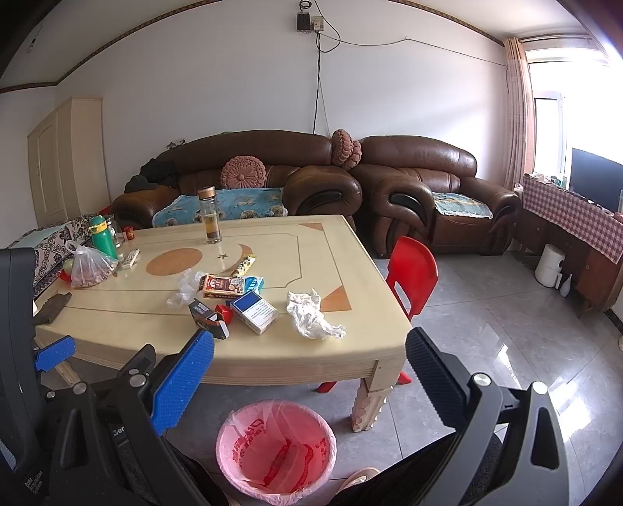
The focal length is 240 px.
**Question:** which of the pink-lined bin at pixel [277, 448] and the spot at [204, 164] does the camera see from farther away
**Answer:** the spot at [204, 164]

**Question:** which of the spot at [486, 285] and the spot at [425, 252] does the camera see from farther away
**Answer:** the spot at [486, 285]

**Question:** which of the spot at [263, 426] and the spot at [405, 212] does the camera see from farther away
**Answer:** the spot at [405, 212]

